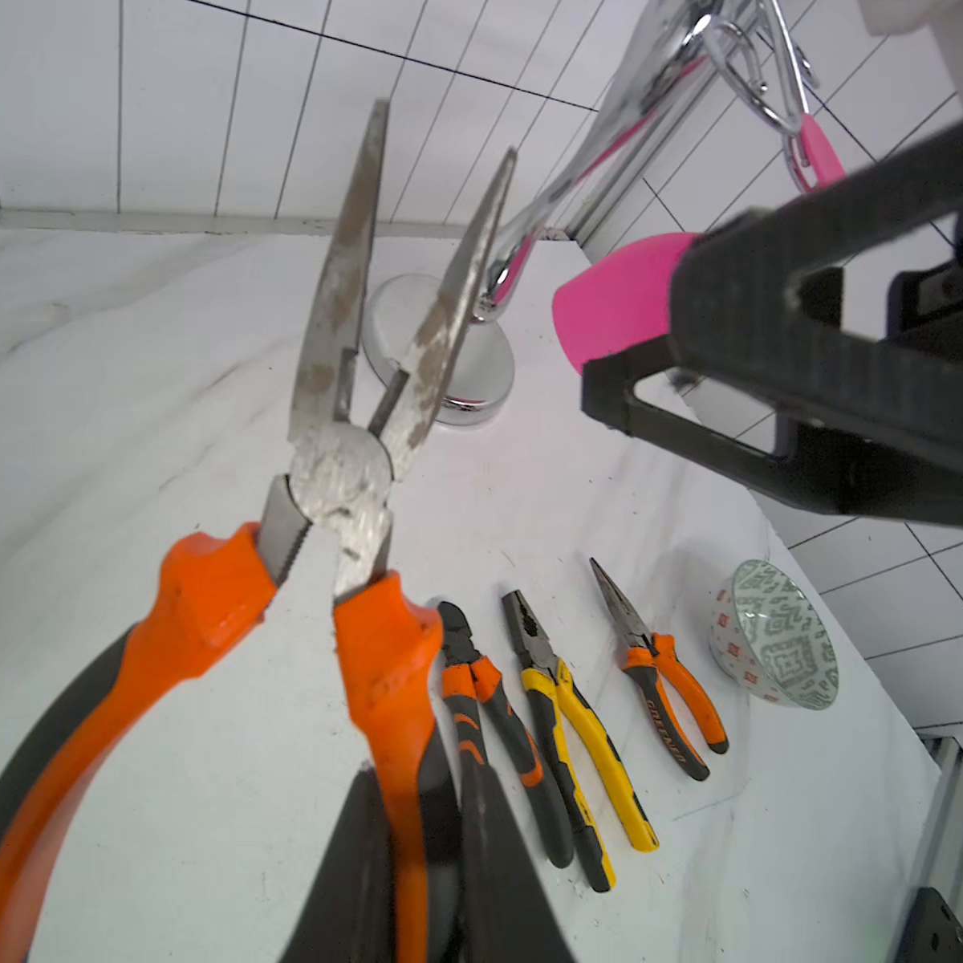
The pliers located at (x=655, y=664) has a depth from the camera of forty-one centimetres.
The width across the patterned bowl located at (x=788, y=660) works out to thirteen centimetres.
Seen from the camera, the patterned bowl located at (x=788, y=660) lies at a depth of forty-eight centimetres.
